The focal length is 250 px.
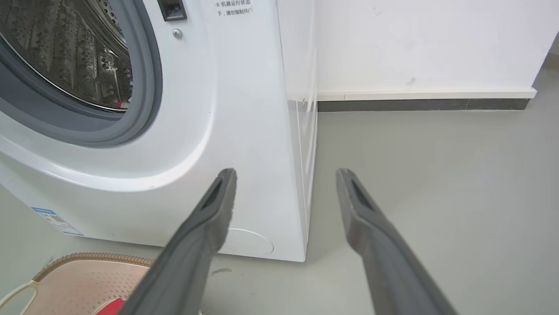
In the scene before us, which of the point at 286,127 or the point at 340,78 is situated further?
the point at 340,78

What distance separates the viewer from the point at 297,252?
1.574 ft

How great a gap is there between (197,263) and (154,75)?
10.70 inches

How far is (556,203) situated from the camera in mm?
549

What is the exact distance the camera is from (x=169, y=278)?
6.3 centimetres

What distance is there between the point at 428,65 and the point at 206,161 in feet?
2.51

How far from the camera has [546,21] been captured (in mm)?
646

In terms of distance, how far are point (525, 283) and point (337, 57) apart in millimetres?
721

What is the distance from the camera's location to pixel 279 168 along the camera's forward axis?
0.33 m

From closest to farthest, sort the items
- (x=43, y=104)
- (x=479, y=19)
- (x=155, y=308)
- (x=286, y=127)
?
(x=155, y=308), (x=286, y=127), (x=43, y=104), (x=479, y=19)

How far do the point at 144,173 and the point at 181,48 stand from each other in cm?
23.8

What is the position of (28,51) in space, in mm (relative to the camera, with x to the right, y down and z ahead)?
(-441, -186, 428)

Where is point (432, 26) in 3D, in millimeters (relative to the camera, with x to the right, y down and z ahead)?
(431, -370, 705)

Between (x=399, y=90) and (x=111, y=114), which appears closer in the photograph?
(x=111, y=114)

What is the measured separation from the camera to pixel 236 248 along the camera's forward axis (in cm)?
50.7

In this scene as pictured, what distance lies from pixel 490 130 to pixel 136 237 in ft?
3.33

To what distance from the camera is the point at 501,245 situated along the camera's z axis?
50.1 centimetres

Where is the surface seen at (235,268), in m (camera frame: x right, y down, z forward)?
(-0.096, 0.239, 0.540)

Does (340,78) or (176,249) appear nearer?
(176,249)

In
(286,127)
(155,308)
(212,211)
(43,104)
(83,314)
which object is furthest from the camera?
(83,314)

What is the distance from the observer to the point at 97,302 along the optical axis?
490 millimetres

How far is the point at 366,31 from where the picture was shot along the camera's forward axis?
74.7 centimetres

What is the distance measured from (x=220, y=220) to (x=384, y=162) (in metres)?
0.71
